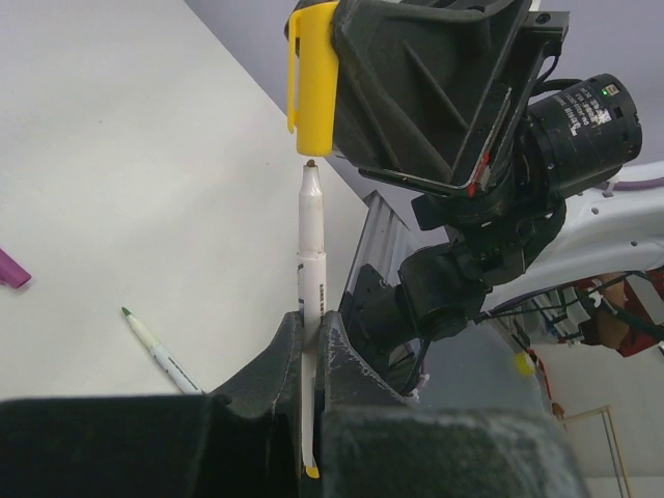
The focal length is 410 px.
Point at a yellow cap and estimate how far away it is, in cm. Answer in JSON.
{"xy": [312, 78], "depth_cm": 10.8}
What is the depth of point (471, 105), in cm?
16.4
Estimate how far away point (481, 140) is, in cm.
16.5
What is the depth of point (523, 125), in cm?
23.2
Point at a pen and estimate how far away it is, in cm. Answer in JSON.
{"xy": [312, 233], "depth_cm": 12.9}
